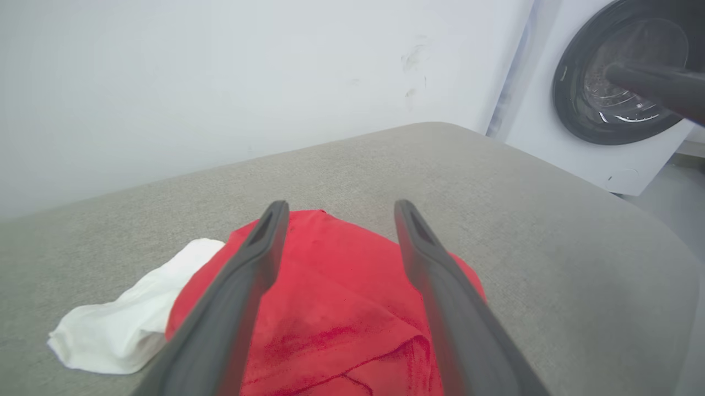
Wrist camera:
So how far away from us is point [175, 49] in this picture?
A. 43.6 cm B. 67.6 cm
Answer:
A
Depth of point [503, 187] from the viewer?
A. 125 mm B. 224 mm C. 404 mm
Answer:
C
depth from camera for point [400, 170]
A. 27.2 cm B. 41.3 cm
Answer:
B
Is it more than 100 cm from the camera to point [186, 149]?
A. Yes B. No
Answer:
B
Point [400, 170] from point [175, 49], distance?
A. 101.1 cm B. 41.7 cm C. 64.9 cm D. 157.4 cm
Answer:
B
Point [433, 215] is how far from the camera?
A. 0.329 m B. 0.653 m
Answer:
A
